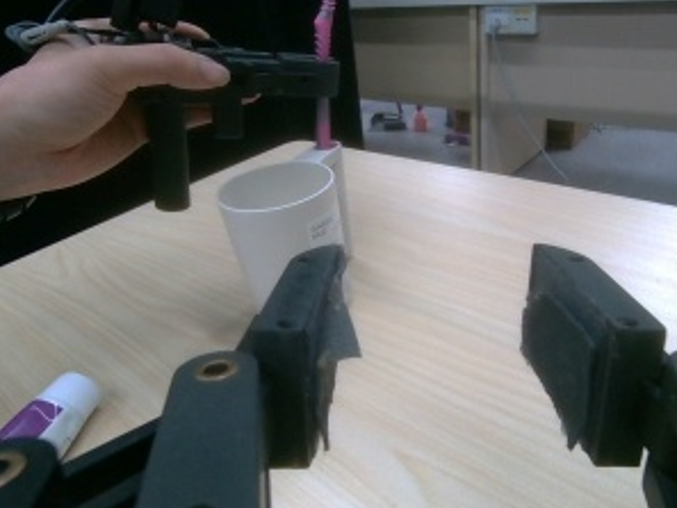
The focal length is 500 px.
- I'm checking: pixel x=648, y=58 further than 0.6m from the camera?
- yes
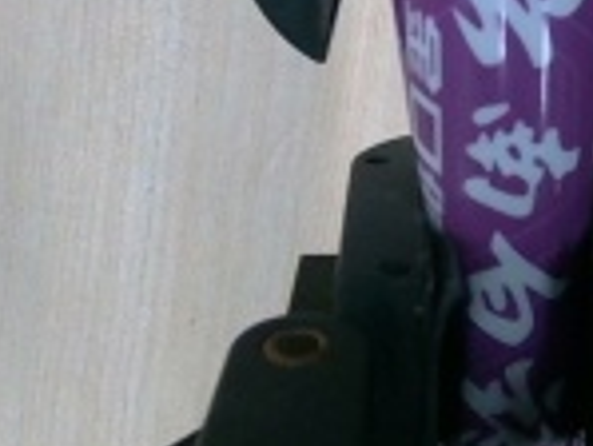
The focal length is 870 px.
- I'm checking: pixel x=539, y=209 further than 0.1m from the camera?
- no
